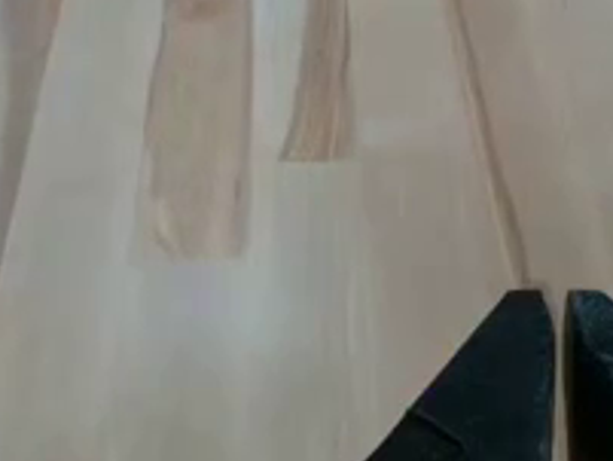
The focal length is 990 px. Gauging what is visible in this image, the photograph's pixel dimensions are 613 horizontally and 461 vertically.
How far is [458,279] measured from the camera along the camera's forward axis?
0.366m

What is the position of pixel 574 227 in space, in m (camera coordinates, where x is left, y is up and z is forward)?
(-0.106, 0.001, 0.382)

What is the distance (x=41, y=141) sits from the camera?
1.347 feet

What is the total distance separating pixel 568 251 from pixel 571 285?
1.6 centimetres

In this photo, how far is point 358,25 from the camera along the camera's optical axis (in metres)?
0.463

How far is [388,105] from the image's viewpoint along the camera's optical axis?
0.427 metres

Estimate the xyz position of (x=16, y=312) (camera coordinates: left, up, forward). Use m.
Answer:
(0.095, -0.027, 0.358)

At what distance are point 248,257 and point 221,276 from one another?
0.041 feet

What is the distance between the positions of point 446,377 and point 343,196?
31.1 cm

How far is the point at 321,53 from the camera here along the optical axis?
1.473 feet

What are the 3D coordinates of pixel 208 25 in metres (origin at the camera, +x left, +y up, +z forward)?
(0.042, 0.093, 0.461)

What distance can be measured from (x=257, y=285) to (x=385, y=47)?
14.6 centimetres

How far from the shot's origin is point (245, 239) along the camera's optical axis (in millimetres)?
379

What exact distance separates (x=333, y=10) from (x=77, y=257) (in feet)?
0.576

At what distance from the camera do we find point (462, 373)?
0.273 ft

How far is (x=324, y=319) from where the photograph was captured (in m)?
0.355

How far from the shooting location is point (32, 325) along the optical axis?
0.354 m

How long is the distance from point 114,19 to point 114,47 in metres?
0.020
